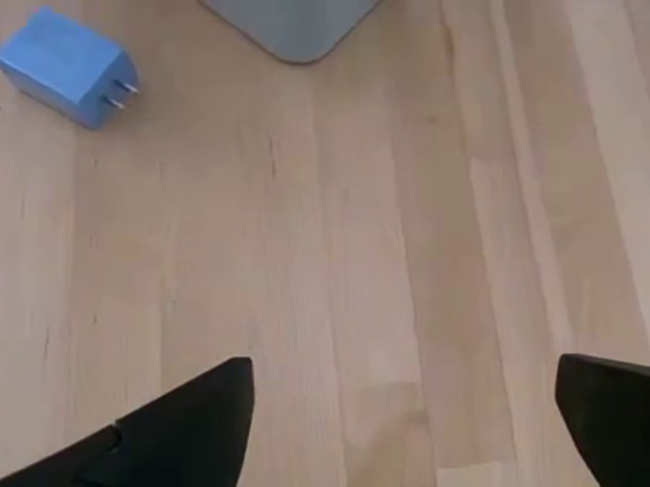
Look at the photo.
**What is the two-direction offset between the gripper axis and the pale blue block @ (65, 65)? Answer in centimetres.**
left: 17.7, up: 7.2

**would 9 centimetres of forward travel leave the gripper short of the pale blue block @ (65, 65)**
Yes.

